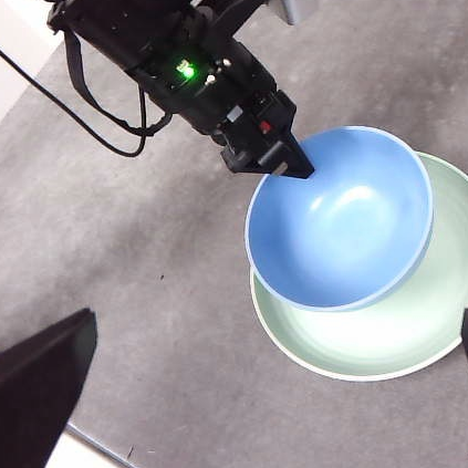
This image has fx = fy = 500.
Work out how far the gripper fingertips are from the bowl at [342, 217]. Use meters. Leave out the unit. 0.281
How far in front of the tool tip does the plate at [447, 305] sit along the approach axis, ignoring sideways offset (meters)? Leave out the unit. 0.209
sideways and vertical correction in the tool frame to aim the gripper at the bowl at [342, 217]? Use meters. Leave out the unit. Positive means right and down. (0.051, 0.083)
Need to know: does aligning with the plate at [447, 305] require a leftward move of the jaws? no
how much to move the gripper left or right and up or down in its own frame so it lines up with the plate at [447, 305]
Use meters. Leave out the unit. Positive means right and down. (0.123, 0.130)
